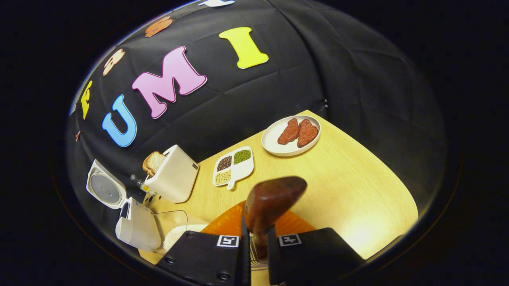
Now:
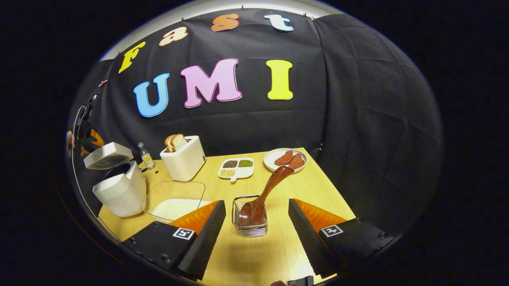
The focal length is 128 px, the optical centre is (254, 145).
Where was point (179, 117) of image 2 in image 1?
[154, 132]
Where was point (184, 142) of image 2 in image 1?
[163, 159]
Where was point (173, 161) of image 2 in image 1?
[158, 186]
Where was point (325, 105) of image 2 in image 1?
[311, 57]
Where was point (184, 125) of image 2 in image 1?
[164, 137]
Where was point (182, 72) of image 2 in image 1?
[133, 86]
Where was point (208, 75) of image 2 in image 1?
[160, 75]
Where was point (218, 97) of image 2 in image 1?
[182, 91]
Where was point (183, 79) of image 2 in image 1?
[138, 92]
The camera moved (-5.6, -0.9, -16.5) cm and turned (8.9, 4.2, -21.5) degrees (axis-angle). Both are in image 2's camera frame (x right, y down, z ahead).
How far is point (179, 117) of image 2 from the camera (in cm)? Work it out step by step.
In image 1: (154, 132)
Lens distortion: too large to triangulate
Depth by eye ≈ 67.3 cm
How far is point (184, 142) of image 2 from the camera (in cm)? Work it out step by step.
In image 1: (163, 159)
Lens distortion: too large to triangulate
Depth by eye ≈ 52.9 cm
